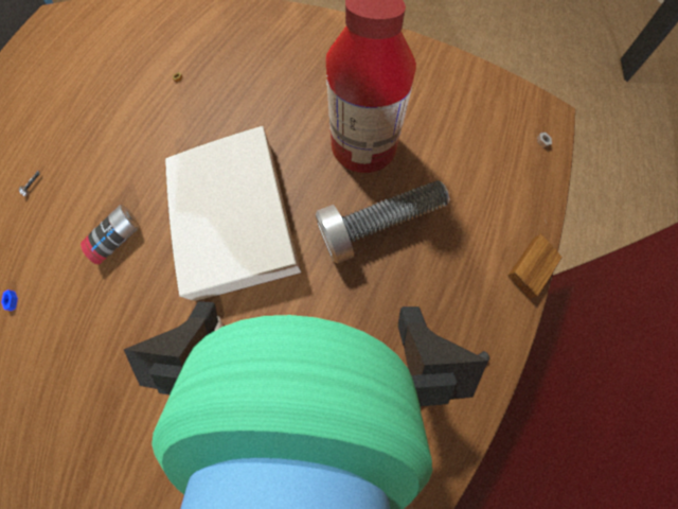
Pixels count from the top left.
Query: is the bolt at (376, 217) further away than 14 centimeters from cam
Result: yes
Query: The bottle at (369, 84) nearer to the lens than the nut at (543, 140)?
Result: yes
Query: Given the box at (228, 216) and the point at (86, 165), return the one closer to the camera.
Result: box at (228, 216)
